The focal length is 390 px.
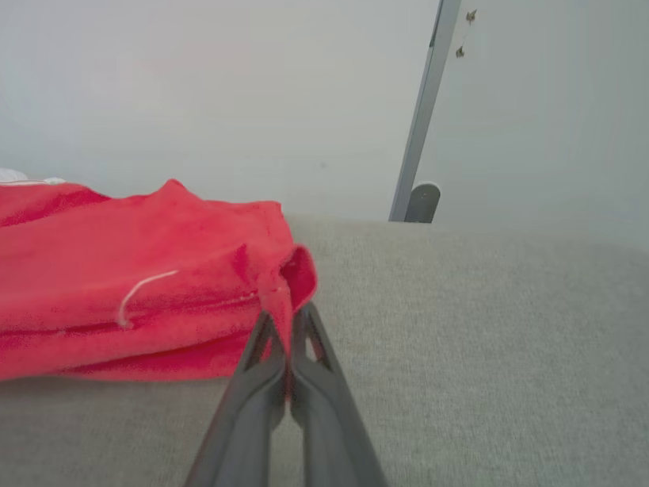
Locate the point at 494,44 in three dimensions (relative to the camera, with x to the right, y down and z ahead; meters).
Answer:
(0.198, -0.232, 0.495)

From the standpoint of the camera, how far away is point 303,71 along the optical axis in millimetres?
456

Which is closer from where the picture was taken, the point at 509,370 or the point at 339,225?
the point at 509,370

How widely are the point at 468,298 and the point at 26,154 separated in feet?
1.92

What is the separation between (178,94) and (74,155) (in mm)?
182

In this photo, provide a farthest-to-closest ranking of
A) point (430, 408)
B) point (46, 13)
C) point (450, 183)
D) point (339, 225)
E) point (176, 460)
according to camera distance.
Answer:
point (450, 183), point (46, 13), point (339, 225), point (430, 408), point (176, 460)

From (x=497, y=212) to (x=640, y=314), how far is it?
1.172ft

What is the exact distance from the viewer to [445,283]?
0.30 metres

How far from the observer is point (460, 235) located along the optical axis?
34.9cm

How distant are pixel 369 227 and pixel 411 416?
0.17 m

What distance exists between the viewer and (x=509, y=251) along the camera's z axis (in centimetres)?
33.7

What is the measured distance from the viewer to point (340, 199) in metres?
0.56

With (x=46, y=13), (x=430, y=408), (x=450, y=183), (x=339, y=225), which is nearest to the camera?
(x=430, y=408)

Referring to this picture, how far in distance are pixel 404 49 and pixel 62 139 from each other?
1.450ft

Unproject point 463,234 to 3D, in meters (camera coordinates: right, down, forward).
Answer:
(0.119, -0.007, 0.352)

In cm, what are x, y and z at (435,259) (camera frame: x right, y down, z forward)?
(8.6, 1.3, 31.8)

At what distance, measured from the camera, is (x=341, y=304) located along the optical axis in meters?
0.27

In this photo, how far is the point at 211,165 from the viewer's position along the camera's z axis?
52.1 centimetres

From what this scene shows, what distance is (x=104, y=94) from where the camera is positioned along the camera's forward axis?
0.47 metres

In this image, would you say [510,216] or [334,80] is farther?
[510,216]

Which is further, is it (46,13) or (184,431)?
(46,13)

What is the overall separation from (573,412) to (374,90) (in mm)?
374

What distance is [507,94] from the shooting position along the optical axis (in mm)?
529
